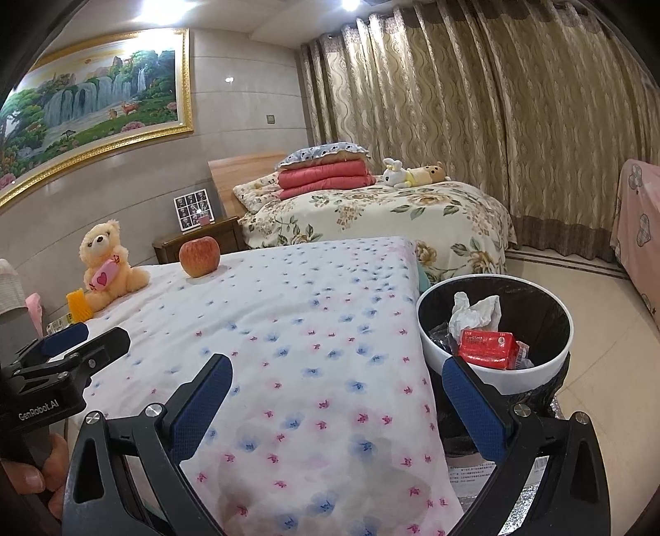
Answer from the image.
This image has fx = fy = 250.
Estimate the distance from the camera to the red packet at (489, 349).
About 0.179 meters.
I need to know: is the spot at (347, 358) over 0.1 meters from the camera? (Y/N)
Y.
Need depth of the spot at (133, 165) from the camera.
About 1.147 meters.
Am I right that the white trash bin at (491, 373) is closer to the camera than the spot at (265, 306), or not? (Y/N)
Y.
